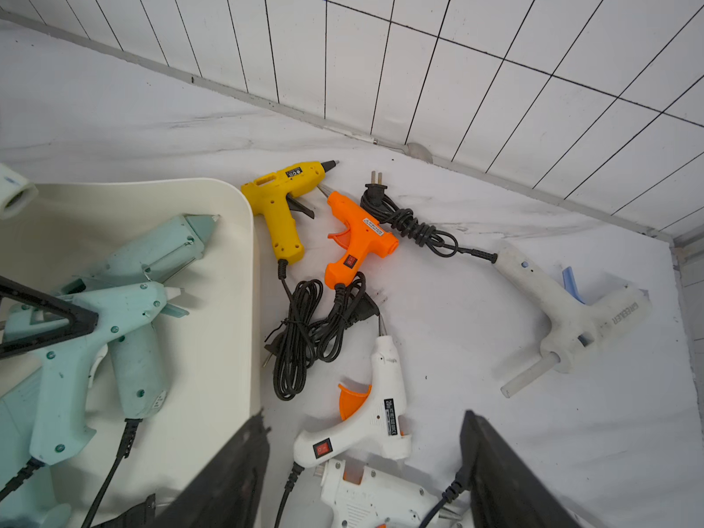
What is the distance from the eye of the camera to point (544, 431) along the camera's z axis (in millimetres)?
299

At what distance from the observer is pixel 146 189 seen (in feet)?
0.97

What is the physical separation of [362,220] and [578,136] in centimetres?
29.7

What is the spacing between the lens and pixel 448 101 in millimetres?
389

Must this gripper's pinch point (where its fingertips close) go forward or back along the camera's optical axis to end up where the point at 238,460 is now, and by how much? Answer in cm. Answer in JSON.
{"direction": "back", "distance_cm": 2.0}

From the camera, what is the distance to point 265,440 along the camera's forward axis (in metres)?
0.09

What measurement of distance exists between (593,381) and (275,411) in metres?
0.35

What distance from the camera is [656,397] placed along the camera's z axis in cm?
32.2

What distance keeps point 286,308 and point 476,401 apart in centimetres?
22.6

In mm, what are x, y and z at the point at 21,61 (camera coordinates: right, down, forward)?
(-481, -277, 459)

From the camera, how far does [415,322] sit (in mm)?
338

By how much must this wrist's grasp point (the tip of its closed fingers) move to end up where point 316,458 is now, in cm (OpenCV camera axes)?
(-3.7, 11.0, 16.9)

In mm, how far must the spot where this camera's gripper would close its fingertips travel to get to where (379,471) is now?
227

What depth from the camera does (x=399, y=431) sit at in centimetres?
27.6

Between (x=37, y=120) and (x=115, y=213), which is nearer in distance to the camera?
(x=115, y=213)

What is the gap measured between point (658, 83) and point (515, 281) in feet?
0.78

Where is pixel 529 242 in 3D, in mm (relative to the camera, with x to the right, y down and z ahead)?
(247, -28, 396)

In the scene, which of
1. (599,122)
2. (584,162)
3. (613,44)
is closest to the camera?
(613,44)

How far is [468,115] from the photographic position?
0.39 metres

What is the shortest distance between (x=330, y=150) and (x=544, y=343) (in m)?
0.36

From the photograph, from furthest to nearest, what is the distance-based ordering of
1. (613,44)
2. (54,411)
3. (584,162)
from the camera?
(584,162) > (613,44) > (54,411)

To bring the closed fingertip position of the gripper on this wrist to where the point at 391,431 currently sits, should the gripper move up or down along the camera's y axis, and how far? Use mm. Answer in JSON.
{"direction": "down", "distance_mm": 95}

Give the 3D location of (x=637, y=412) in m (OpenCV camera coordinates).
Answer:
(0.321, 0.156, 0.314)

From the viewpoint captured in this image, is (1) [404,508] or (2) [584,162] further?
(2) [584,162]

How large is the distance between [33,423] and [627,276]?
65.6 cm

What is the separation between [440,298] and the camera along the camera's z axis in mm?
353

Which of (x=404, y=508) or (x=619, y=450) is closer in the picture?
(x=404, y=508)
